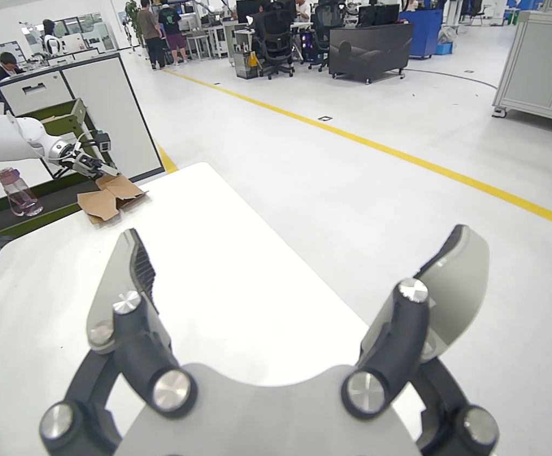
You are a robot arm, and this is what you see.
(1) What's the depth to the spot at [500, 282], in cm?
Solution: Around 105.8 cm.
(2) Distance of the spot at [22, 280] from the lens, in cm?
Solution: About 53.8 cm.
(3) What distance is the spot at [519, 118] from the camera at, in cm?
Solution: That's 228.0 cm.
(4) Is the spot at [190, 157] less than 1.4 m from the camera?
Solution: no
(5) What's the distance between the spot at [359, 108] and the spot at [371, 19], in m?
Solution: Estimated: 1.264 m.
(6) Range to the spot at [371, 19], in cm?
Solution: Roughly 290.0 cm.
